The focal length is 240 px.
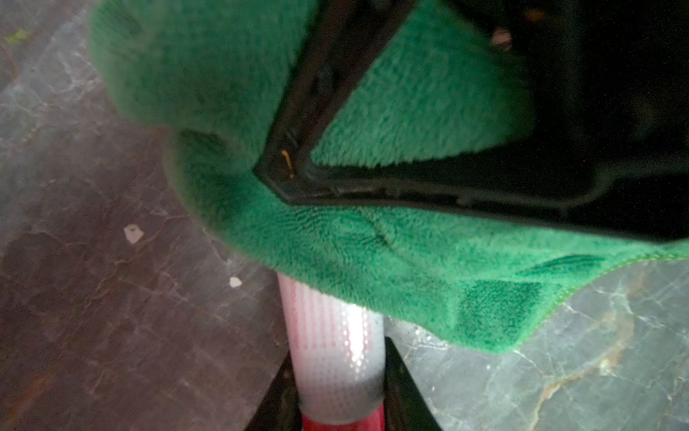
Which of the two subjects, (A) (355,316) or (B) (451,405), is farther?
(B) (451,405)

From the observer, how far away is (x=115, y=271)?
9.6 cm

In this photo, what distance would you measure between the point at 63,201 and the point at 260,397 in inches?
4.22

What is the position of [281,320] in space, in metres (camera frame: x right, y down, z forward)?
(-0.025, 0.040, 0.098)

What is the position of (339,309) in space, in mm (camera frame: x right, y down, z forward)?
(-1, 26, 71)

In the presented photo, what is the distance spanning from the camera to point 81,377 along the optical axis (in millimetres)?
96

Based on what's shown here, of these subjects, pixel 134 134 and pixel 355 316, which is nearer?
pixel 355 316

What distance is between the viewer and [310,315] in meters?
0.071

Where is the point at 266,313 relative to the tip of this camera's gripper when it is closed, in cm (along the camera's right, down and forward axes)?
(-3.1, -1.3, 0.3)

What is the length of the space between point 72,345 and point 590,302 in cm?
21.4

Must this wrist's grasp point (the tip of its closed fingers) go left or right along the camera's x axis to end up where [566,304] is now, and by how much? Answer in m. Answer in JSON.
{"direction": "right", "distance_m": 0.095}

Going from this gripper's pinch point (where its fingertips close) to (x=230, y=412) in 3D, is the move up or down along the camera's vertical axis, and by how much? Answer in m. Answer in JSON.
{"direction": "down", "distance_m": 0.025}

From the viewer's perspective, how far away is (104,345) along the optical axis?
0.096m

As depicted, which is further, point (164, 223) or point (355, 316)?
point (164, 223)

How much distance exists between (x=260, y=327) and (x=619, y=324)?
15.2 centimetres

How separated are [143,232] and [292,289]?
7.0cm

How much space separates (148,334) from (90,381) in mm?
29

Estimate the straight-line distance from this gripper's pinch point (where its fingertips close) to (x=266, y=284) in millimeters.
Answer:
39

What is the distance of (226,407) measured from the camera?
0.321ft

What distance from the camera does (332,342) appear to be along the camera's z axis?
0.069m

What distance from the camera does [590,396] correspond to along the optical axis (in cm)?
10.3

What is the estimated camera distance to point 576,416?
0.337ft

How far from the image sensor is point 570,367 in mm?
102

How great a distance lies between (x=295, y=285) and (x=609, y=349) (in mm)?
136

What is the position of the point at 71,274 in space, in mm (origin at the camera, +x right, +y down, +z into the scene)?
(-108, 22, 95)
